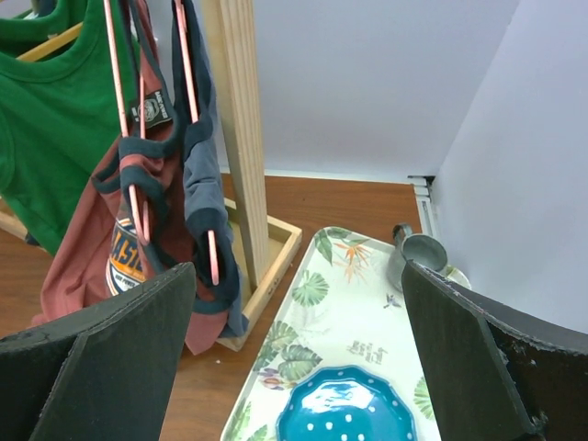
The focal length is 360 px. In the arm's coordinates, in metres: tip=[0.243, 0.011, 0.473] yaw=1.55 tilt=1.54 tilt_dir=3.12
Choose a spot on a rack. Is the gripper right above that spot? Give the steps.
Rack: at (266, 245)
Going straight down, the gripper lands at: (293, 435)
Offset right in the picture ≈ -0.047 m
Offset up in the picture ≈ 0.249 m
Picture right, in the arm's axes = (cos(yaw), sin(yaw)) = (cos(1.55), sin(1.55)) = (0.021, 1.000)
Picture up, in the arm's axes = (-sin(yaw), cos(yaw)) = (-1.000, 0.021)
Move = offset right × picture right + offset up × picture up = -0.047 × (0.021, 1.000) + 0.249 × (-1.000, 0.021) = (-0.250, -0.042) m
Goal = tip + move = (0.243, 0.011) + (-0.250, -0.042) = (-0.007, -0.031) m
Length of the move = √((-0.250)² + (-0.042)²) = 0.254 m
Lined up (within 0.02 m)? 0.254 ≥ 0.02, so no
